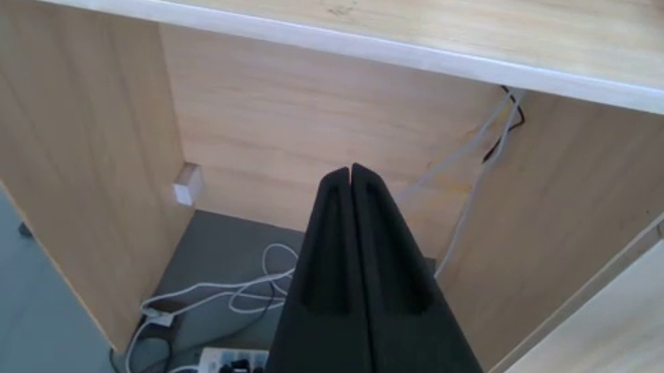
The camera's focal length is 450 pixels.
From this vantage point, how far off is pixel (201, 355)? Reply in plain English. Roughly 107.2 cm from the viewpoint.
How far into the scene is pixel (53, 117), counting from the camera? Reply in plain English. Somewhere near 66.8 cm.
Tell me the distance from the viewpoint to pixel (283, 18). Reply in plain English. Around 33.9 cm.
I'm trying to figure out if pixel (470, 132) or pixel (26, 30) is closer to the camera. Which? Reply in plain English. Closer: pixel (26, 30)
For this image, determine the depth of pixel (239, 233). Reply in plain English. The depth is 131.5 cm.
